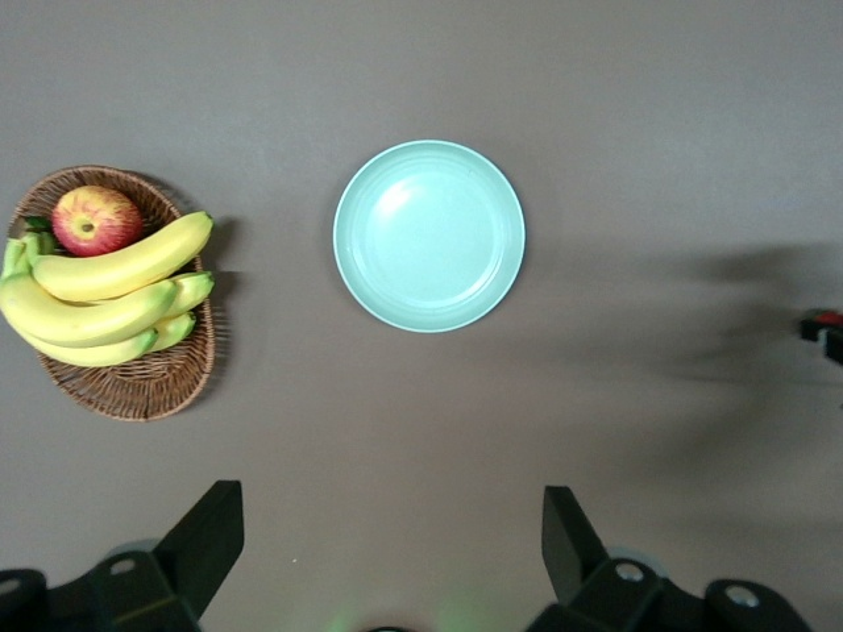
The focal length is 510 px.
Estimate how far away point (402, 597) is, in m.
0.659
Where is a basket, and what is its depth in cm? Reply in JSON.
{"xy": [145, 389], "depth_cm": 58.9}
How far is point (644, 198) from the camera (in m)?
0.539
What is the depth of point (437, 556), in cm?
64.3
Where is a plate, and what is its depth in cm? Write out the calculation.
Location: (431, 310)
Edges: (332, 236), (524, 236)
Size in the image = 524 − 332 = 192 px
Actual size ≈ 20.0 cm
Distance = focal length × actual size ÷ size in the image = 510 × 20.0 ÷ 192 = 53.1 cm
